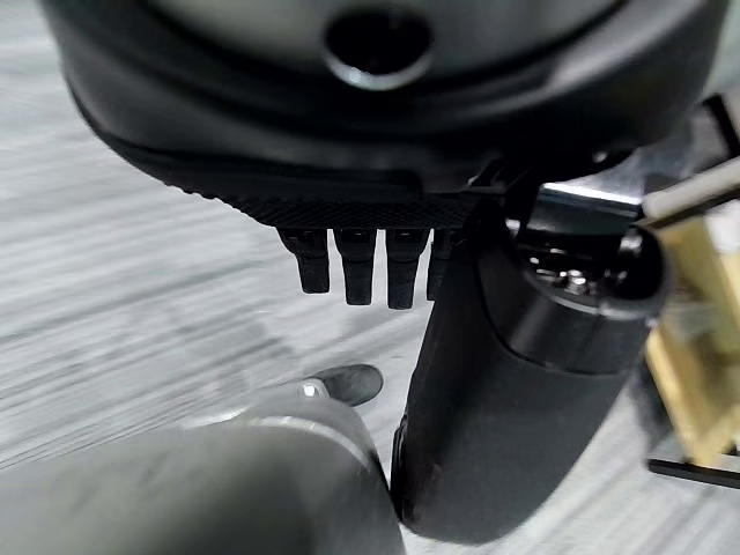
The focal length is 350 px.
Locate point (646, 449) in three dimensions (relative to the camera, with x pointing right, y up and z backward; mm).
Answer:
(569, -344, -768)

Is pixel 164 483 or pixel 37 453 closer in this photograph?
pixel 164 483

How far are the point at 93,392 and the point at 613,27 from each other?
2.108ft

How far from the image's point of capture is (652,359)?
2.470 feet

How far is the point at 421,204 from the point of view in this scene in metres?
0.071

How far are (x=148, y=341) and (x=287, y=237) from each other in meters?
0.507

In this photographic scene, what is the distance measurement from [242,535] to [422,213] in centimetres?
10.8

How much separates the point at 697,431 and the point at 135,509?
38.61 inches

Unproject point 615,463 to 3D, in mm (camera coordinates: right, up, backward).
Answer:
(472, -353, -725)

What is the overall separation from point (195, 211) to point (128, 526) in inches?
21.47

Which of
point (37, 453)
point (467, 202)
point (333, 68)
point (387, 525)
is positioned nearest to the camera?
point (333, 68)

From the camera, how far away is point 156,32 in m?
0.040

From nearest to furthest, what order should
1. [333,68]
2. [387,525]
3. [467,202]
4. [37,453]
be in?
1. [333,68]
2. [467,202]
3. [387,525]
4. [37,453]

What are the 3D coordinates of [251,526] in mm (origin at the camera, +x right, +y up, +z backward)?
(-41, -71, -107)

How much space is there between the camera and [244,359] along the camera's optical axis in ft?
1.765

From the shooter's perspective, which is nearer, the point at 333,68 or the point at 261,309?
the point at 333,68

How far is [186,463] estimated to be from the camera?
119mm

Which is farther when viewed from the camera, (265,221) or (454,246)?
(265,221)

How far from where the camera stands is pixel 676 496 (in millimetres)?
779

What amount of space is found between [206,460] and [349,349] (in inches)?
18.35

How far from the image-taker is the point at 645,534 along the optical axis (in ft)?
2.372

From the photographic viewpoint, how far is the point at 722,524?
82.4 cm

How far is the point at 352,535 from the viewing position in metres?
0.102
